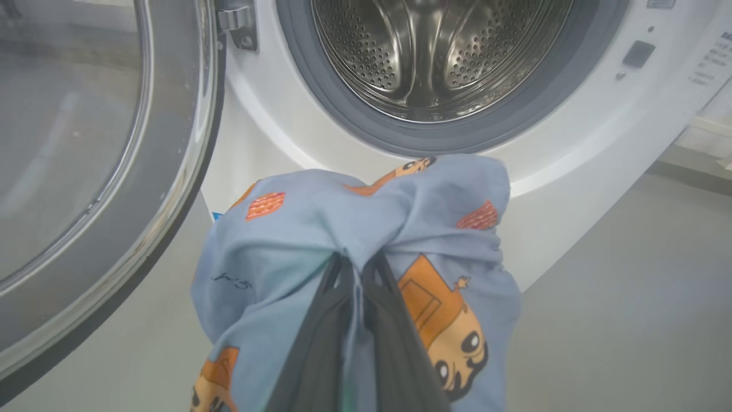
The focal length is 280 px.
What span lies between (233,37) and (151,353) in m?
0.444

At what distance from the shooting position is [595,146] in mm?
312

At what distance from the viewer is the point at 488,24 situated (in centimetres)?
50.5

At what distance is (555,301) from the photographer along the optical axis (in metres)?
0.576

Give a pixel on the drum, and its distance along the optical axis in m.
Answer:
[423, 51], 0.547 m

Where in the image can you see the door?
(85,171)

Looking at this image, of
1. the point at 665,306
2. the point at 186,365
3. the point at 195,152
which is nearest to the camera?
the point at 195,152

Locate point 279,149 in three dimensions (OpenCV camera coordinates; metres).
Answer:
(-0.107, -0.062, 0.354)

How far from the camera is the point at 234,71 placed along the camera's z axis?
0.303 m

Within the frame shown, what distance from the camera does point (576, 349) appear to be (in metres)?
0.501

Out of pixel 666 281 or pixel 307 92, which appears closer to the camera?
pixel 307 92

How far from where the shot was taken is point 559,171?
33.8cm

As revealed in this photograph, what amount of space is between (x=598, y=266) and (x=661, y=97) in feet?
1.822

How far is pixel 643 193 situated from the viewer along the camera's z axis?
98.3cm

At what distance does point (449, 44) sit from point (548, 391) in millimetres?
627

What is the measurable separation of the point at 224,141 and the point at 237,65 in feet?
0.316

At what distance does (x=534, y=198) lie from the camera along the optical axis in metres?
0.366

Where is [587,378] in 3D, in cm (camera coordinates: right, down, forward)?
(38.0, 30.6, 46.5)
